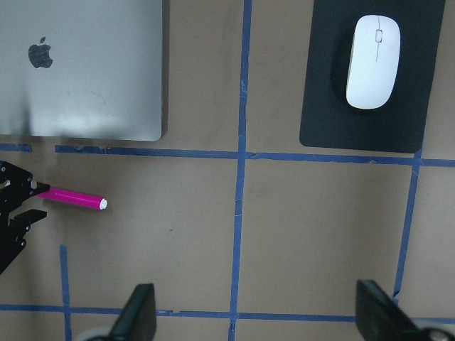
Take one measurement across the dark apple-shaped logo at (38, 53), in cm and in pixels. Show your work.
Physical span: about 2.6 cm
Endpoints: (28, 55), (49, 52)
Span in the image = sqrt((49 - 28)^2 + (55 - 52)^2) = 21 px
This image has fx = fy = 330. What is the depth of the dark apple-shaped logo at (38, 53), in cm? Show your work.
Distance from the camera = focal length * physical span / span in the image = 330 * 2.6 / 21 = 40.9 cm
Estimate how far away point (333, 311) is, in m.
0.489
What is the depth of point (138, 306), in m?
0.125
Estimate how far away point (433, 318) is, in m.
0.493
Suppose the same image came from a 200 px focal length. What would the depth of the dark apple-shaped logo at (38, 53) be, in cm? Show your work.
Distance from the camera = focal length * physical span / span in the image = 200 * 2.6 / 21 = 24.8 cm
